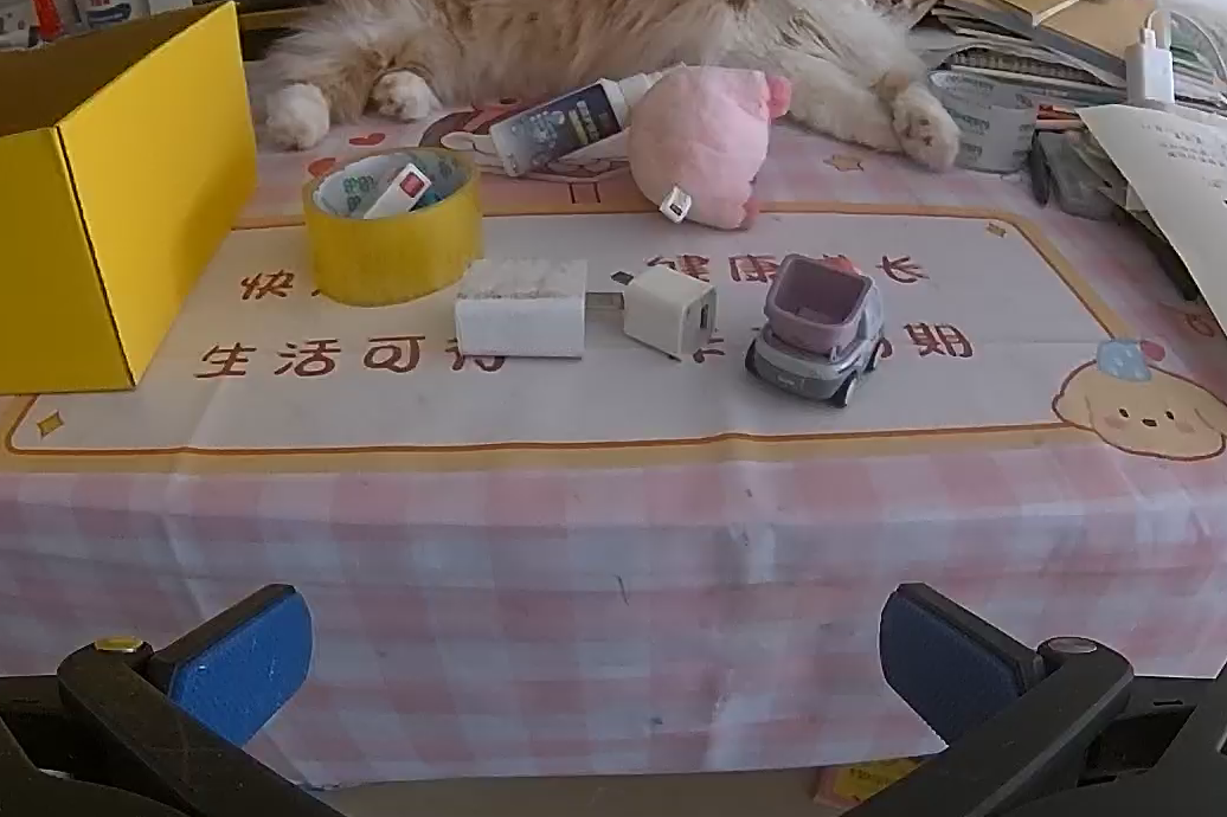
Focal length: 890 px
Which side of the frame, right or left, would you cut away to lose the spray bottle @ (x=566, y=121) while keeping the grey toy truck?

Left.

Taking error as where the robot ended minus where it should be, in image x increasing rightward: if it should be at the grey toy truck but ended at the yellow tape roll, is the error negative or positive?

Negative.

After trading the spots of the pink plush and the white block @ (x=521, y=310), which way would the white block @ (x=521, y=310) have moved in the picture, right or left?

Right.

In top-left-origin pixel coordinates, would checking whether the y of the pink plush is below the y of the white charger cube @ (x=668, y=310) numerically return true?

Yes.

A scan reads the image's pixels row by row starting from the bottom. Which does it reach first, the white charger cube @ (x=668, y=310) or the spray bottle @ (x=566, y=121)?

The white charger cube.

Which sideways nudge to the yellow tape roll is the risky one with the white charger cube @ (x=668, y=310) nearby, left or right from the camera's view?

Right.

